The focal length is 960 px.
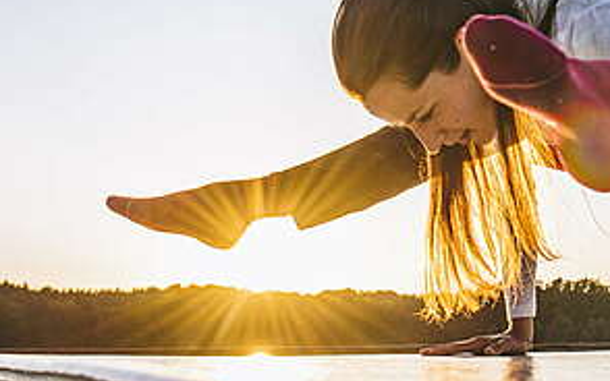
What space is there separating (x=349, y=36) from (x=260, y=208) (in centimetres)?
47

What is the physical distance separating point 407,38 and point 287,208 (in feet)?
1.67

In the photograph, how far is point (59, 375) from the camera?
77 cm

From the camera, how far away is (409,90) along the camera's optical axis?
144 centimetres

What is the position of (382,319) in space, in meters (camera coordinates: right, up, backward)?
(0.45, -0.74, -5.49)

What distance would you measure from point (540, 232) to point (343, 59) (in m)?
0.63

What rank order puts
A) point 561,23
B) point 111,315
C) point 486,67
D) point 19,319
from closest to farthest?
point 486,67, point 561,23, point 111,315, point 19,319

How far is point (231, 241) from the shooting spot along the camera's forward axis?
1.79 metres

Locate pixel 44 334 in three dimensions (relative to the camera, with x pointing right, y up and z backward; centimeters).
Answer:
(-204, -113, -771)

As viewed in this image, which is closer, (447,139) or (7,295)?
(447,139)

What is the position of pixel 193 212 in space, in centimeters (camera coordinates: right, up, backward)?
(-20, -4, -177)

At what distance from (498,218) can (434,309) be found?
249 millimetres

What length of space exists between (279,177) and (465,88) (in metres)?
0.48

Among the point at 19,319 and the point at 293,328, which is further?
the point at 19,319

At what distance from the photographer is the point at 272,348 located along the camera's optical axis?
2075 mm

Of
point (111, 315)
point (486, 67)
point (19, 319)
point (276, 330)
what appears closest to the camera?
point (486, 67)

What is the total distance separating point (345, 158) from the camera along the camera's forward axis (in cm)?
181

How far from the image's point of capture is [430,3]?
1420mm

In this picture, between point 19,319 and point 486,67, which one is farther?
point 19,319

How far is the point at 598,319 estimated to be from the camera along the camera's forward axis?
7665 millimetres

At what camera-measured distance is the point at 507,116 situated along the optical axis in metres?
1.57

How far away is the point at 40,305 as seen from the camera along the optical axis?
7.80m

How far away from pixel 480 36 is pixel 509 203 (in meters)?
0.96
